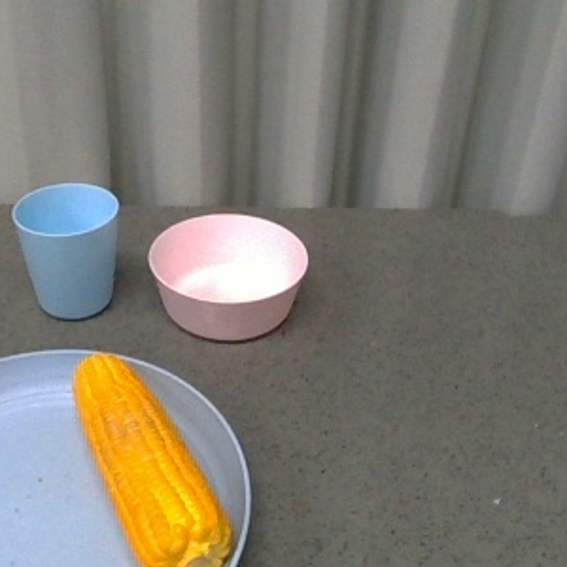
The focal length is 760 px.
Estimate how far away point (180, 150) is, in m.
0.715
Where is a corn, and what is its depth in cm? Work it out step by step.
Pixel: (165, 499)
Opposite edges: (109, 488), (188, 448)
Apparent span = √((188 − 109)² + (488 − 448)²) = 89 px
Actual span ≈ 4.6 cm
Depth = focal length × actual span / apparent span = 760 × 4.6 / 89 = 39.3 cm
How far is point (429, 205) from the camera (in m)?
0.736
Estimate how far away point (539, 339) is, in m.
0.551
